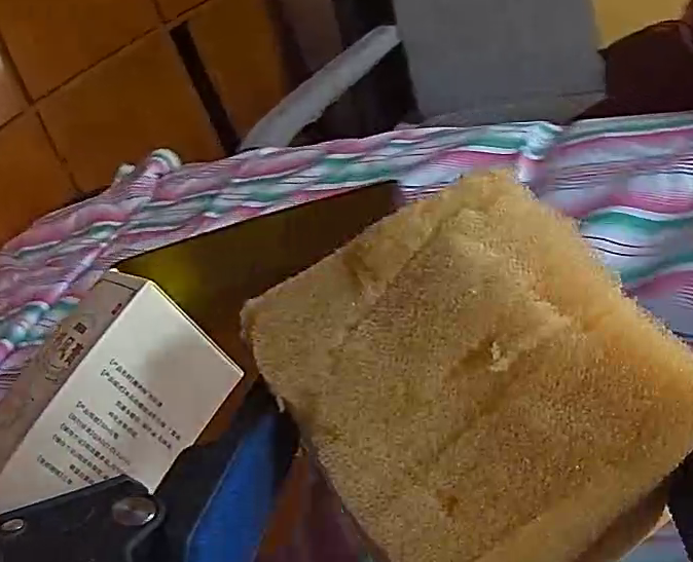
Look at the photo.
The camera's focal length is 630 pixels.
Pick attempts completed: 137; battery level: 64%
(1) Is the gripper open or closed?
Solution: Open, with its fingers apart around an object
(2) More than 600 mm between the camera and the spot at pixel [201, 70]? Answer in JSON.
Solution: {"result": true}
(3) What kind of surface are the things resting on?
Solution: A striped cloth in pink, green and white
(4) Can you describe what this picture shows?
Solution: A yellowish-tan sponge is between the gripper's fingers, beside a pale printed box and a dark, shiny panel, with a striped cloth and a grey chair behind.
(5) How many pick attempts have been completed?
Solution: 137 pick attempts
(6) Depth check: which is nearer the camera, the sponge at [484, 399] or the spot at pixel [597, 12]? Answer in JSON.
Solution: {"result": "sponge at [484, 399]"}
